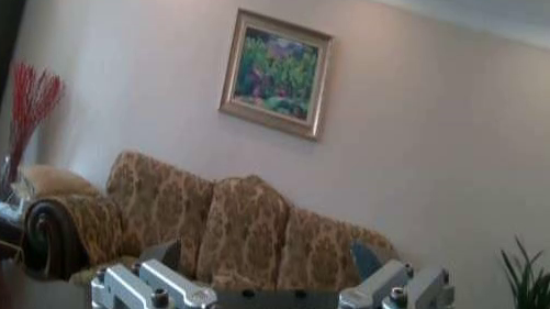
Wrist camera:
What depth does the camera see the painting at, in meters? 2.89 metres
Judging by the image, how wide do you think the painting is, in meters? 0.78 metres
